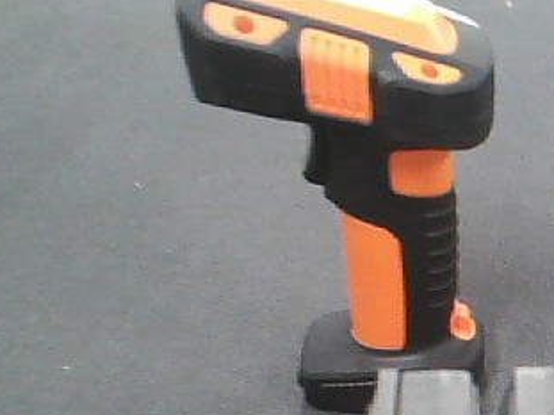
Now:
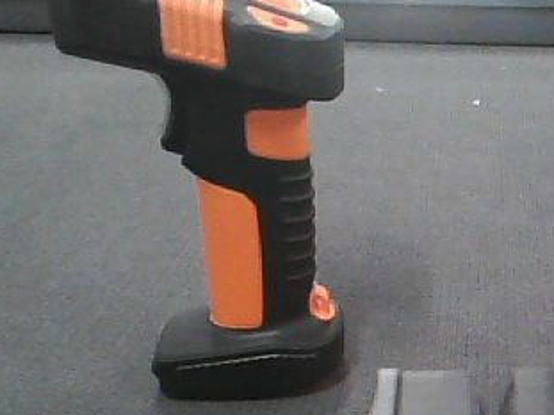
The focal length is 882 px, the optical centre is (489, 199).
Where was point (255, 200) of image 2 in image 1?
[399, 236]
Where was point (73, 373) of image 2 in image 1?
[222, 372]
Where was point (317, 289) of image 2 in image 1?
[458, 308]
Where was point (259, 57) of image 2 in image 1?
[407, 113]
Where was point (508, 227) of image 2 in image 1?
out of view
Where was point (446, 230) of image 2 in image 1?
out of view
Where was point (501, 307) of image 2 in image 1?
out of view
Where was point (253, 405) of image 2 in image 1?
out of view
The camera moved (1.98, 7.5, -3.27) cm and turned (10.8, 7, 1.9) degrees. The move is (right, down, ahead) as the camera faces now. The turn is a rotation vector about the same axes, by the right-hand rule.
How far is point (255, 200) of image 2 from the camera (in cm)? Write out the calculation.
Match in image 1: (399, 236)
Lens distortion: small
Without the rotation = (399, 236) rotated by (-10.8, -7, -1.9) degrees = (288, 414)
Parallax in y = 414 - 200 = 214 px
Pixels from centre = 414 - 199 = 215 px
Depth = (focal length × move down - pixels from centre × move ahead) / parallax = (882 × 7.5 - 215 × (-3.27)) / 214 = (6615 - (-703.05)) / 214 = 7318.05 / 214 = 34.2 cm
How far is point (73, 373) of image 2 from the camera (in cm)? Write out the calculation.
Match in image 1: (222, 372)
Lens distortion: small
Without the rotation = (222, 372) rotated by (-10.8, -7, -1.9) degrees = (88, 579)
Parallax in y = 579 - 373 = 206 px
Pixels from centre = 579 - 199 = 380 px
Depth = (focal length × move down - pixels from centre × move ahead) / parallax = (882 × 7.5 - 380 × (-3.27)) / 206 = (6615 - (-1242.6)) / 206 = 7857.6 / 206 = 38.1 cm
